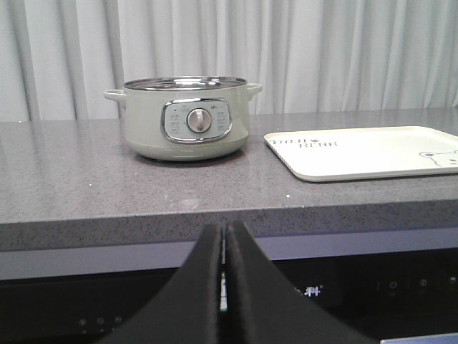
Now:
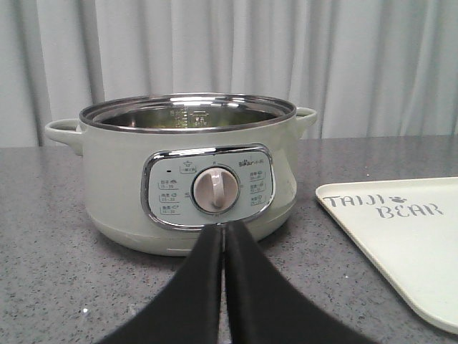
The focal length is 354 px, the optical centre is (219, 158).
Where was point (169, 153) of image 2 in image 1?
[175, 101]
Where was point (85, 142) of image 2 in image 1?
[127, 99]
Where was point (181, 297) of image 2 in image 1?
on the gripper
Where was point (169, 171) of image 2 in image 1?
[175, 110]
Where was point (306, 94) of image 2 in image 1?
[271, 81]
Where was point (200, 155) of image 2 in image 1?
[191, 102]
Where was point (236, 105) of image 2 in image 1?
[214, 83]
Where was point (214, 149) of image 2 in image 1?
[198, 99]
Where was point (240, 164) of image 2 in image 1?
[211, 107]
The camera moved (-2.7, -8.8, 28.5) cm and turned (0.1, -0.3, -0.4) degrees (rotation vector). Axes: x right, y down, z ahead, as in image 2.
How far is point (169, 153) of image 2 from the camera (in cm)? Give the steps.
In image 1: (175, 101)
Lens distortion: small
With the camera's turn undone = (175, 101) rotated by (-0.1, 0.3, 0.4) degrees = (177, 101)
Parallax in y = 101 - 153 = -52 px
Pixels from centre = 101 - 158 = -57 px
Depth = (focal length × move down - pixels from centre × move ahead) / parallax = (354 × (-8.8) - (-57) × 28.5) / (-52) = (-3115.2 - (-1624.5)) / (-52) = -1490.7 / (-52) = 28.7 cm
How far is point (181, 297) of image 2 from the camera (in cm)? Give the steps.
In image 1: it moves with the camera, so can't triangulate
Depth by eye ≈ 7.5 cm
